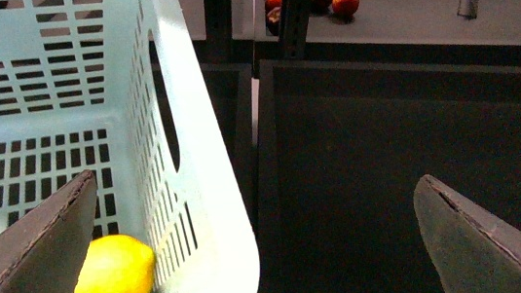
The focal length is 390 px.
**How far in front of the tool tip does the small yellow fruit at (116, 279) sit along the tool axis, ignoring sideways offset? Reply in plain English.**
The approach depth from the fingertips to the small yellow fruit at (116, 279) is about 8.4 centimeters.

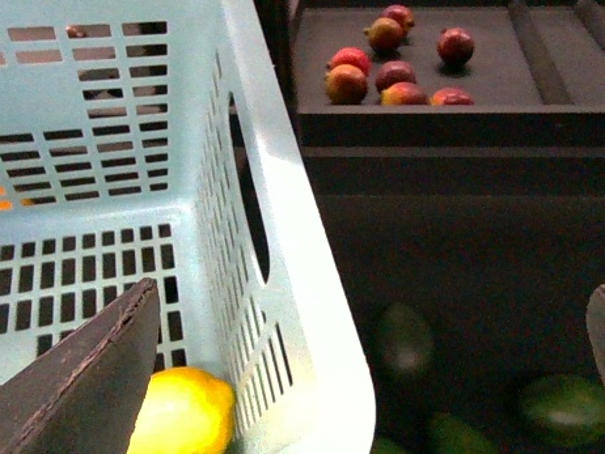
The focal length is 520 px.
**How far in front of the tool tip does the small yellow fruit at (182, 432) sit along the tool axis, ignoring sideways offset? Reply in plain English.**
The approach depth from the fingertips to the small yellow fruit at (182, 432) is about 8.7 centimeters.

